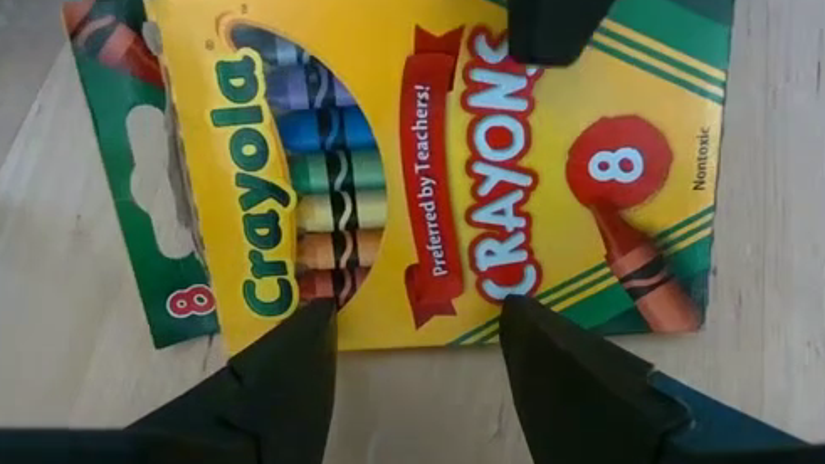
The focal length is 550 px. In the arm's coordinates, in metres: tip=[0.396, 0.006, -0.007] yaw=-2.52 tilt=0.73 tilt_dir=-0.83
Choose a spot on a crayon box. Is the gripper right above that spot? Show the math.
Crayon box: at (434, 157)
Going straight down, the gripper lands at: (419, 324)
Offset right in the image ≈ 0.004 m
Offset up in the image ≈ 0.021 m
Image right, in the arm's axes = (cos(yaw), sin(yaw)) = (cos(-2.52), sin(-2.52)) = (-0.813, -0.582)
Image up, in the arm's axes = (-sin(yaw), cos(yaw)) = (0.582, -0.813)
Move = offset right × image right + offset up × image up = 0.004 × (-0.813, -0.582) + 0.021 × (0.582, -0.813) = (0.009, -0.019) m
Target = tip + move = (0.396, 0.006) + (0.009, -0.019) = (0.405, -0.013) m
Distance to move = √(0.009² + (-0.019)²) = 0.021 m
Lined up (within 0.02 m)? 0.021 ≥ 0.02, so no
